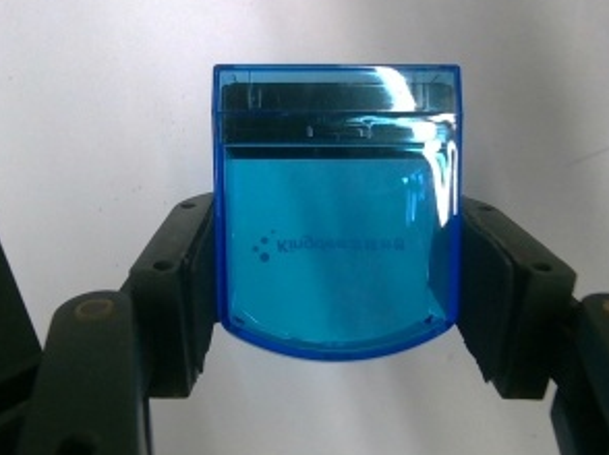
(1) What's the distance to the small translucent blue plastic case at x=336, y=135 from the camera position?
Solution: 87mm, roughly.
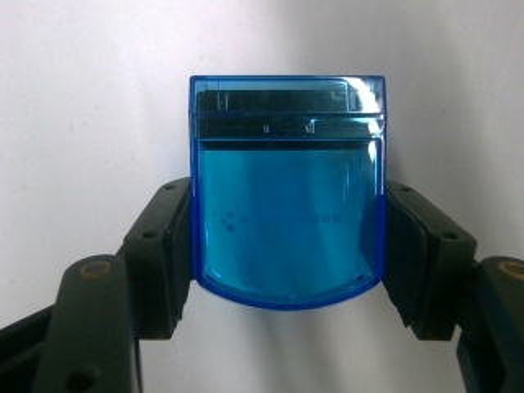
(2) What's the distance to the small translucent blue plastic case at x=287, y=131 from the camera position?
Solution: 87mm, roughly.
